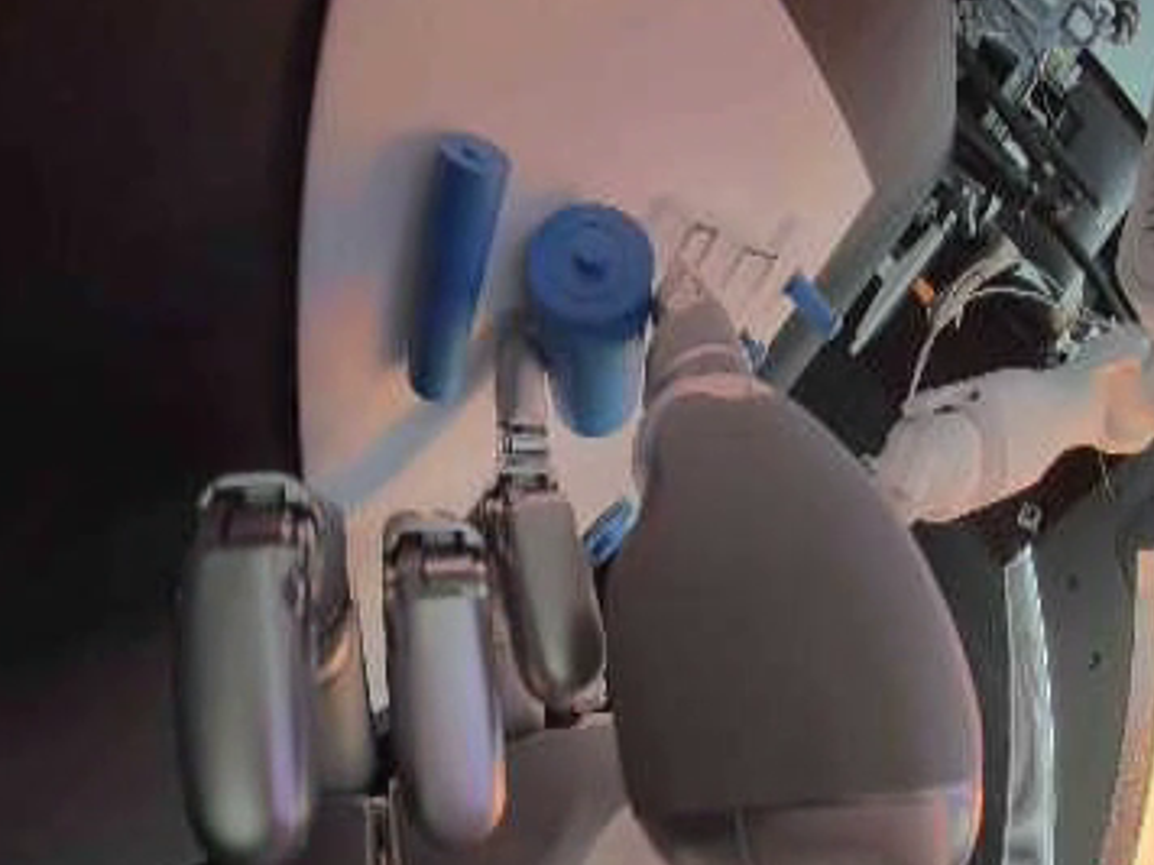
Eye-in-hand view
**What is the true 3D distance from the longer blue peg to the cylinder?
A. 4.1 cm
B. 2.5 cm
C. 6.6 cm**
A.

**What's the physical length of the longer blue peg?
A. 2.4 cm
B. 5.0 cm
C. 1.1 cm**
B.

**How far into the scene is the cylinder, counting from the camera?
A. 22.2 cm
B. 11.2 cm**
B.

